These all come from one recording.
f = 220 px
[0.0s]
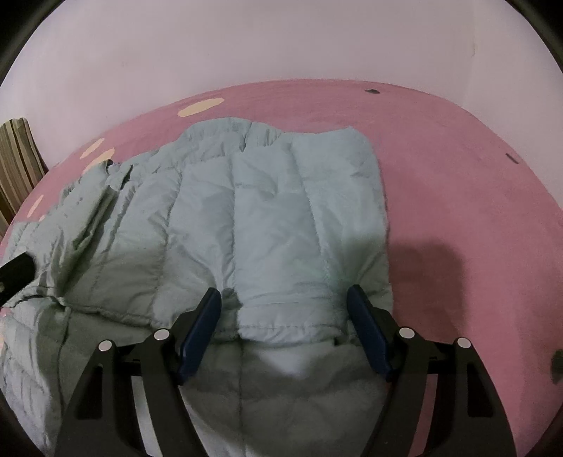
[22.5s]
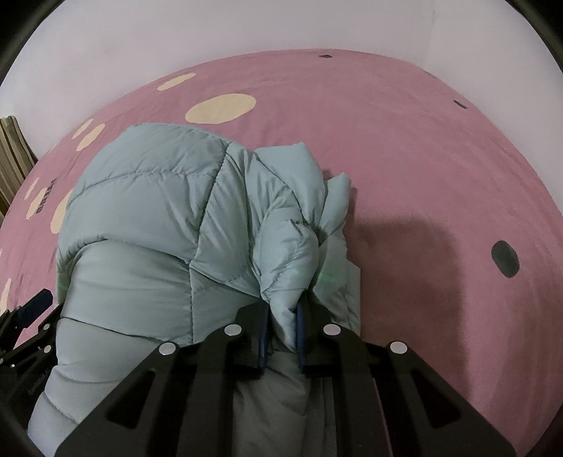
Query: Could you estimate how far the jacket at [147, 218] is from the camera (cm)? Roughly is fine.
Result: Maybe 9cm.
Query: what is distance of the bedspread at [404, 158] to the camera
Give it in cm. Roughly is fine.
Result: I'd say 18cm.
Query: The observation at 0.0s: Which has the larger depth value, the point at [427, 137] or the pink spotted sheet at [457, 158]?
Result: That would be the point at [427, 137].
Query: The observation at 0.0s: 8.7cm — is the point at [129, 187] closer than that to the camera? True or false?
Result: False
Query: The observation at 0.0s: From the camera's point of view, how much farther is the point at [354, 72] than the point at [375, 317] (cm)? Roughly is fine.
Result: Close to 35cm.
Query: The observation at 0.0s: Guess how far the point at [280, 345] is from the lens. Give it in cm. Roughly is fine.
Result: Its depth is about 10cm.
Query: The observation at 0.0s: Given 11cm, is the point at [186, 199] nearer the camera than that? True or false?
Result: False
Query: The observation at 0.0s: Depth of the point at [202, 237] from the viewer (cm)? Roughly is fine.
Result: Estimated at 14cm.
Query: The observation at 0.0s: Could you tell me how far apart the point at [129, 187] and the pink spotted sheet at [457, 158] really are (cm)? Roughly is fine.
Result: It comes to 41cm.
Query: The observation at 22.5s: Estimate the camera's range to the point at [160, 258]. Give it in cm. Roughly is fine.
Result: 9cm or so.
